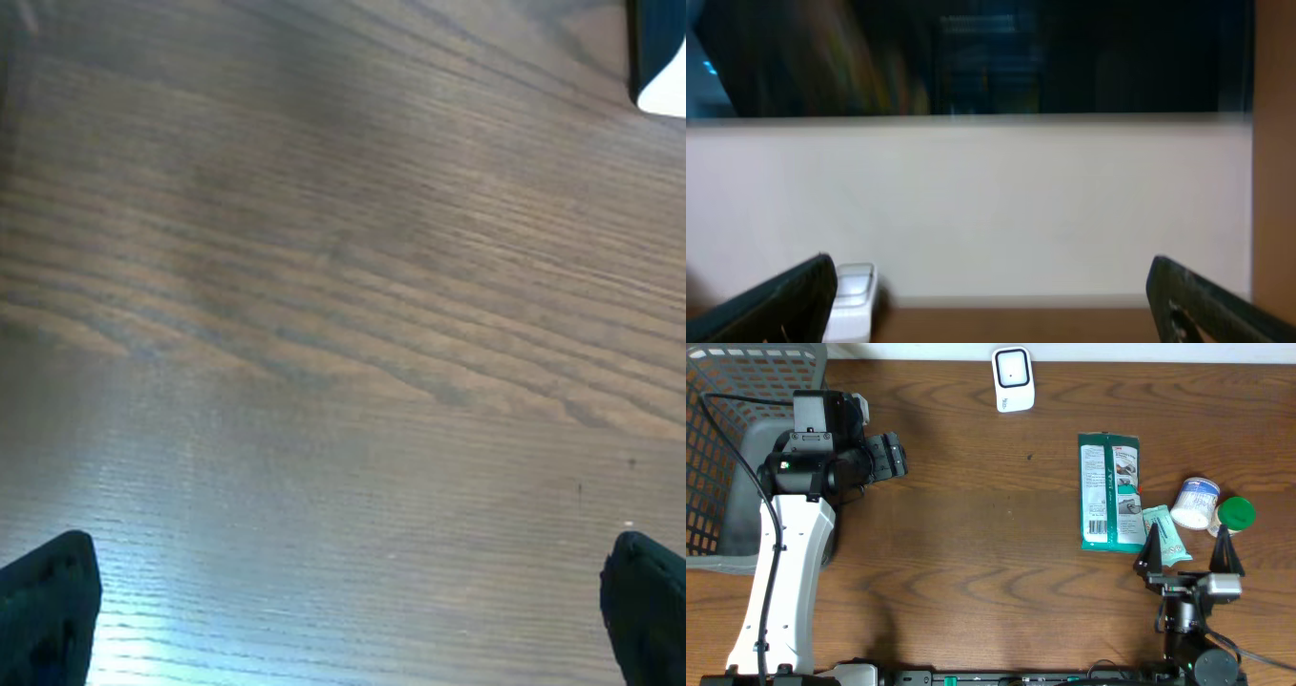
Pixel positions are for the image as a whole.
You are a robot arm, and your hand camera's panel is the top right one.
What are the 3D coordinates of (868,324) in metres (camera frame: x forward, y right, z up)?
(0.508, -0.197, -0.255)

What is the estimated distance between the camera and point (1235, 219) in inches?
24.76

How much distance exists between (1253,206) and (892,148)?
74.1 centimetres

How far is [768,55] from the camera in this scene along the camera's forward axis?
23.76 inches

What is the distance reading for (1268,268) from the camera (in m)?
0.597

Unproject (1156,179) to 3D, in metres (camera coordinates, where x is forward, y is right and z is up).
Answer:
(0.622, 0.340, -0.019)

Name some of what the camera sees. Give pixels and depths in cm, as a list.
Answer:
- pale wall (991,191): 62.6 cm
- scanner (853,294): 54.3 cm

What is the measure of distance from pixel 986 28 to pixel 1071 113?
0.233 m

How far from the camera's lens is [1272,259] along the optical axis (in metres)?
0.587

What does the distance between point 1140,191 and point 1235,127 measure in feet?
0.733

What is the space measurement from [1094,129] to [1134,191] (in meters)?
0.149

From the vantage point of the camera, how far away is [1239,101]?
1.980ft

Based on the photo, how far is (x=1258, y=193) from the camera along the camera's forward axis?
60.9cm

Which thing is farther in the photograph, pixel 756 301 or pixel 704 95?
pixel 704 95

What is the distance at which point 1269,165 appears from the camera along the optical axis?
1.892 feet

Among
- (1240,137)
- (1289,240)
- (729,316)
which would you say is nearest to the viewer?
(729,316)

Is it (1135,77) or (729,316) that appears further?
(1135,77)

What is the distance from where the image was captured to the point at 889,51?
601 mm
